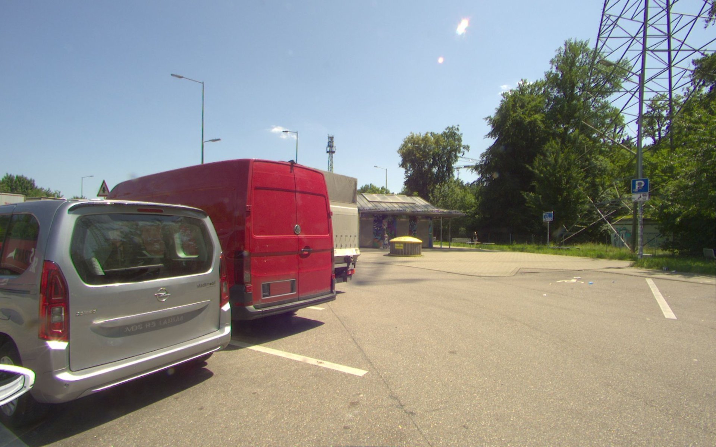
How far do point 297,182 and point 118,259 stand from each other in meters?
2.92

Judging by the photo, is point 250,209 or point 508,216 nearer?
point 250,209

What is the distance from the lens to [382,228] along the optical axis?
29499 mm

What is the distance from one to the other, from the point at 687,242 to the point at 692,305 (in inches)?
967

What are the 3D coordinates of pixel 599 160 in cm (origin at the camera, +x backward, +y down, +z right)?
(-4915, -904, 3230)

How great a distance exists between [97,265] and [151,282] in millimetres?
421

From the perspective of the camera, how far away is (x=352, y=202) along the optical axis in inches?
375

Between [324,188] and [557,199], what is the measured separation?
30.9 metres

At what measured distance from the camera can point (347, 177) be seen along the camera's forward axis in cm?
926

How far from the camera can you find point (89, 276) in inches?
115

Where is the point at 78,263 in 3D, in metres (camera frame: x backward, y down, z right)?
(-2.81, 0.25, -2.15)

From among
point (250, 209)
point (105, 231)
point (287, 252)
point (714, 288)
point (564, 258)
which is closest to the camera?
point (105, 231)

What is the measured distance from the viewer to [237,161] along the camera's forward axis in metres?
5.13

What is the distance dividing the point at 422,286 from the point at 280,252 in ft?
20.2

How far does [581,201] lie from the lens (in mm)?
30820

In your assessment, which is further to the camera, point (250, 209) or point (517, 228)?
point (517, 228)

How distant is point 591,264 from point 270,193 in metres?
17.3

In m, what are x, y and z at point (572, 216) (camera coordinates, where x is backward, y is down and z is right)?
(-31.10, -1.11, 18.17)

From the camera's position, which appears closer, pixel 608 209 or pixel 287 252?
pixel 287 252

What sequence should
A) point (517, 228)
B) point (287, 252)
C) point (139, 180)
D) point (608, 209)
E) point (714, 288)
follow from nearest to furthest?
1. point (287, 252)
2. point (139, 180)
3. point (714, 288)
4. point (608, 209)
5. point (517, 228)

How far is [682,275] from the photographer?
1285cm

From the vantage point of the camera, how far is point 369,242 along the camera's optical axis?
96.0 ft

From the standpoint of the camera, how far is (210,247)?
3.92m
